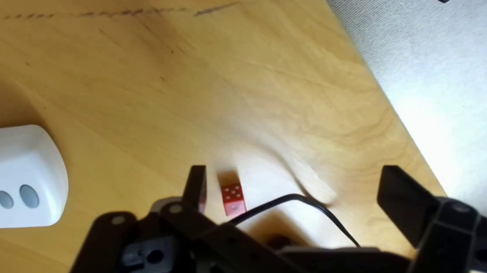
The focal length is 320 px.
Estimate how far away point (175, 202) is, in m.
0.116
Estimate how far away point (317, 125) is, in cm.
20.5
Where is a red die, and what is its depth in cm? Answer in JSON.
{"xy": [232, 191], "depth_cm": 22.4}
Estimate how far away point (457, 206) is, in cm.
11.4
